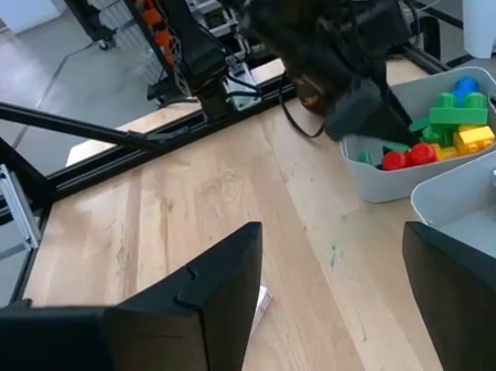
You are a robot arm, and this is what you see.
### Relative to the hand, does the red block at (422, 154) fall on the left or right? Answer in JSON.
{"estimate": "right"}

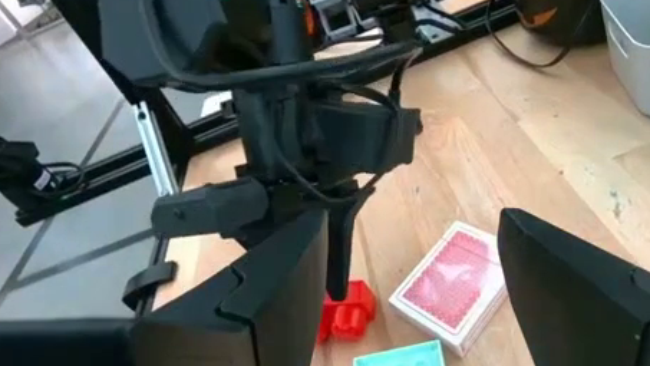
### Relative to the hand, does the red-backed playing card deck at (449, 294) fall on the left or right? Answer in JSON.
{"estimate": "right"}

